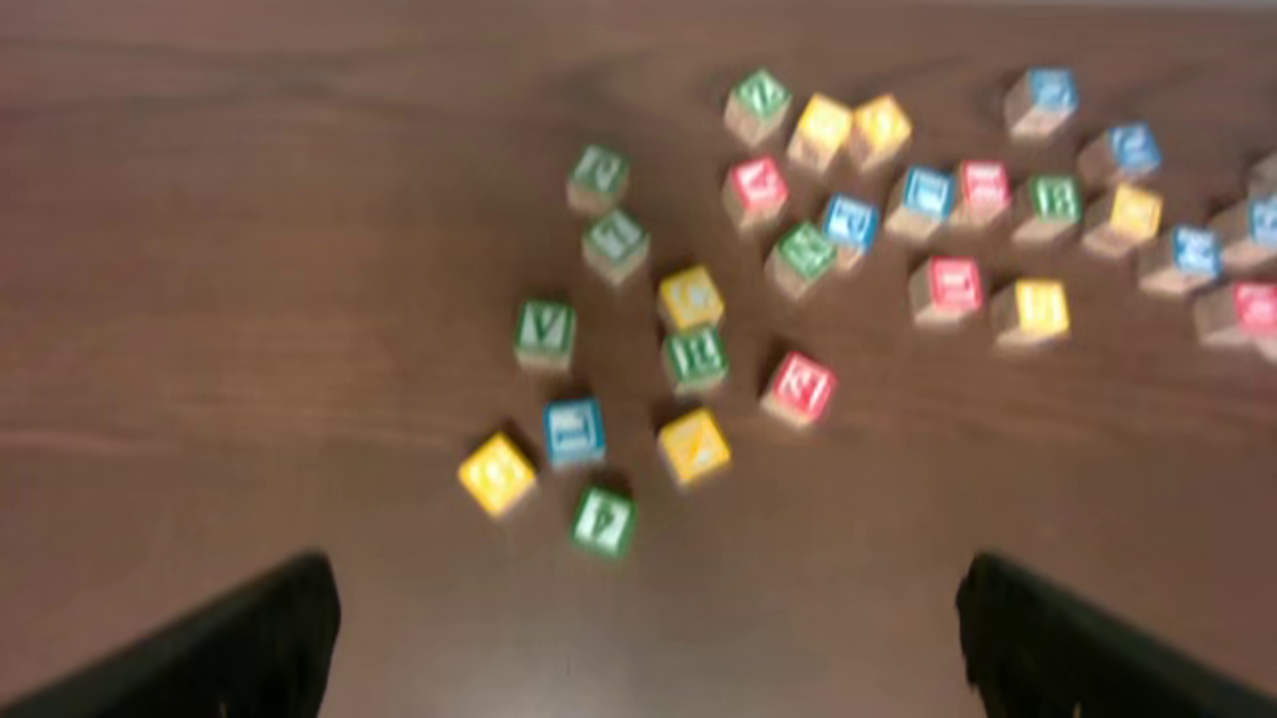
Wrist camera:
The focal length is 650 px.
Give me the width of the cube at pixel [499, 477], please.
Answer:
I'd put it at 3.4 cm.
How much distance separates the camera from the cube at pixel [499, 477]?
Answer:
Maybe 34.6 cm.
